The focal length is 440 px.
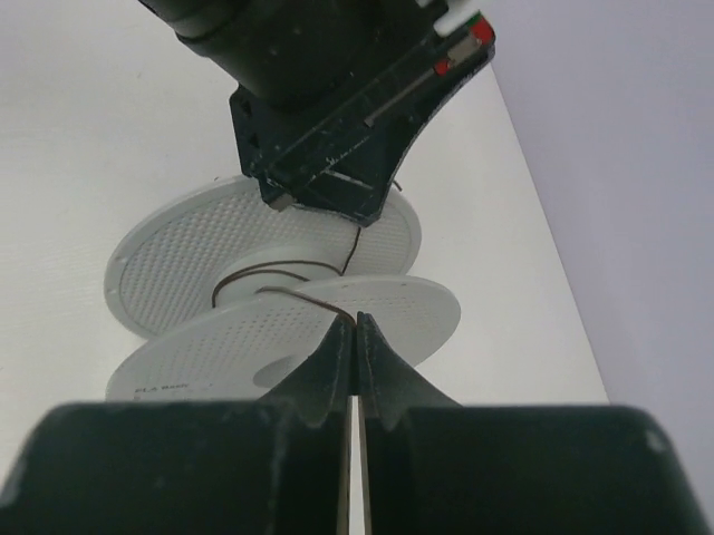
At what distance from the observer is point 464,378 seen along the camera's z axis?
0.486 m

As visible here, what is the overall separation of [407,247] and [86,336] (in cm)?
27.5

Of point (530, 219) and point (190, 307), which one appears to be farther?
point (530, 219)

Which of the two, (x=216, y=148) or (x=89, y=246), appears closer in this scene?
(x=89, y=246)

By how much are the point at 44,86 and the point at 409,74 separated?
0.412 m

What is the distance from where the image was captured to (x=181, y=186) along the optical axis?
1.375 ft

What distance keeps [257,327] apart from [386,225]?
10.3cm

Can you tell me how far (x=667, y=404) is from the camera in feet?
1.626

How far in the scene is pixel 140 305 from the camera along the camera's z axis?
0.822 feet

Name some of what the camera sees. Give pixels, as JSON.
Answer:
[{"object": "thin dark cable", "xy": [302, 298]}]

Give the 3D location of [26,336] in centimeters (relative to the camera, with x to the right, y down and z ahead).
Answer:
(-26.3, 5.0, 34.1)

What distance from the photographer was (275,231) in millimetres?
235

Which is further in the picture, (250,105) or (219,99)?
(219,99)

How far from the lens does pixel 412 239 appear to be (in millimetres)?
283

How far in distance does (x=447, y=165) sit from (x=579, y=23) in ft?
0.743

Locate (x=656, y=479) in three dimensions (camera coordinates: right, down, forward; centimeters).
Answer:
(2.1, 1.4, 3.0)

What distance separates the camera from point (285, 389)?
0.084m

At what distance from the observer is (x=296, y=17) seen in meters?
0.122
